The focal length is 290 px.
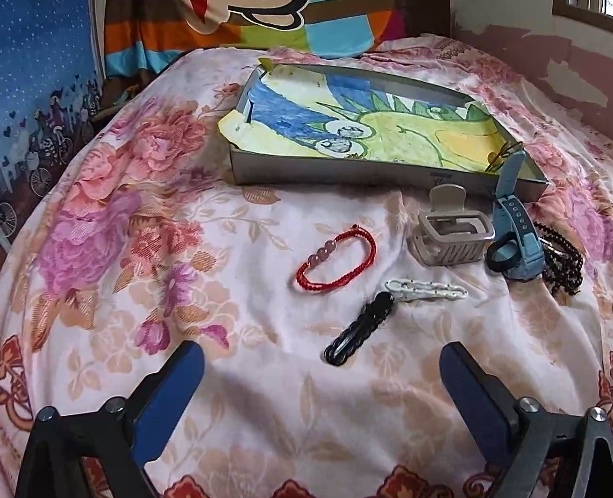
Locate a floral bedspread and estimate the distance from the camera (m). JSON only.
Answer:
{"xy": [140, 227], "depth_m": 0.181}

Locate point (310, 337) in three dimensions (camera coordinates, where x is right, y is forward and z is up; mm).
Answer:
(2, 156, -49)

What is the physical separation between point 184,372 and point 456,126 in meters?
0.43

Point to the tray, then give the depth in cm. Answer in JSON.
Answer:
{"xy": [350, 174], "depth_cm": 23.4}

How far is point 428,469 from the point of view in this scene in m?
0.09

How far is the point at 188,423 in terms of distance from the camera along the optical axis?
116mm

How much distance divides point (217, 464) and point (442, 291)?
16.8cm

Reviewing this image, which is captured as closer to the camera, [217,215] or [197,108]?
[217,215]

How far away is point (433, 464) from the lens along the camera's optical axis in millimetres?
90

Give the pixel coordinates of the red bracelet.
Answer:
(337, 260)

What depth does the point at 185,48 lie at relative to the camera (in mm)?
911

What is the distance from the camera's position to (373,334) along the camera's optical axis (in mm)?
161

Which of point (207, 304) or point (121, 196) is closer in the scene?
point (207, 304)

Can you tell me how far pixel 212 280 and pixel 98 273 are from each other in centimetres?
9.2

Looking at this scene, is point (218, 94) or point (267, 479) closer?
point (267, 479)

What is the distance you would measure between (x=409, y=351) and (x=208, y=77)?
472 millimetres

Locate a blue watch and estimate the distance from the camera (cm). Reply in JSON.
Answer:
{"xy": [511, 223], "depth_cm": 19.1}

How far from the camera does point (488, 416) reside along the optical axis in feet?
0.20

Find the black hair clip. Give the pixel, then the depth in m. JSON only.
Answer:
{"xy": [358, 329], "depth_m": 0.160}

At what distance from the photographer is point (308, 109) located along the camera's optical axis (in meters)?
0.34

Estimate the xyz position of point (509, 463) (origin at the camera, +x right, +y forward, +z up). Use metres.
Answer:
(0.047, 0.040, -0.050)

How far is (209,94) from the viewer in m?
0.35
